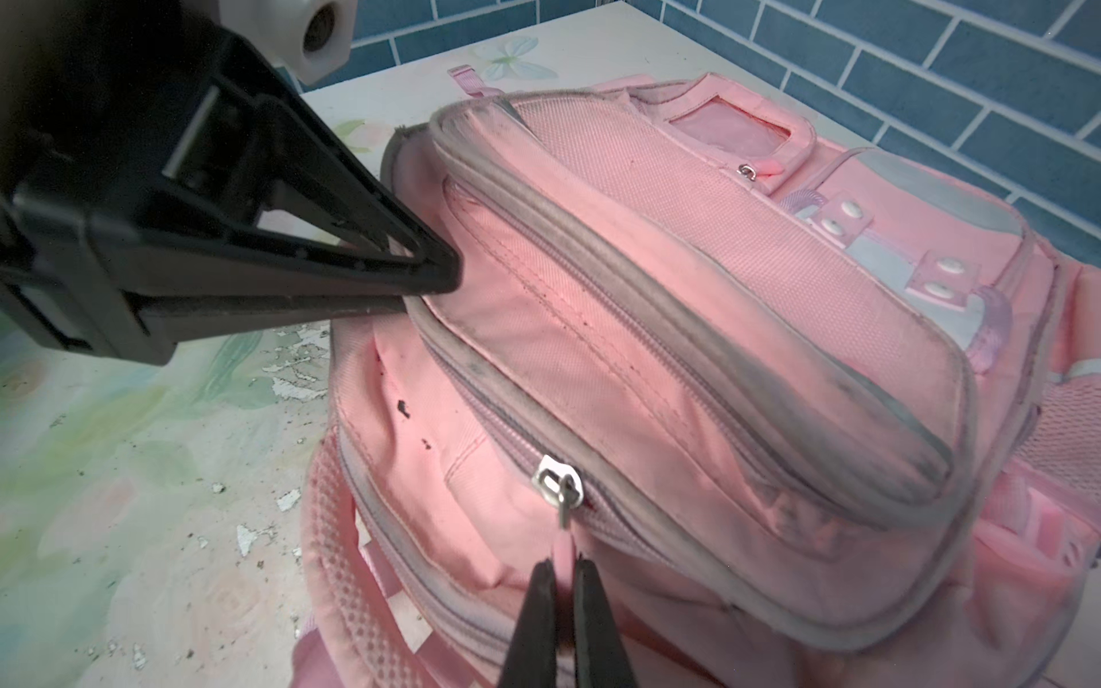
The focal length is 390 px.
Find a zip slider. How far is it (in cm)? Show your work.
Pixel: (556, 479)
Edges: (544, 499), (579, 477)
Size in the image = sqrt((579 - 544)^2 + (499 - 477)^2) = 41 px
Actual size ≈ 1.1 cm
Distance from the camera = focal length * actual size / size in the image = 390 * 1.1 / 41 = 10.5 cm
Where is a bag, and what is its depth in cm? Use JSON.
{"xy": [751, 319], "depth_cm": 13.5}
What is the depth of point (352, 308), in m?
0.117
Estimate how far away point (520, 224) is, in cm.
14.2
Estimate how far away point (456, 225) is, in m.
0.149
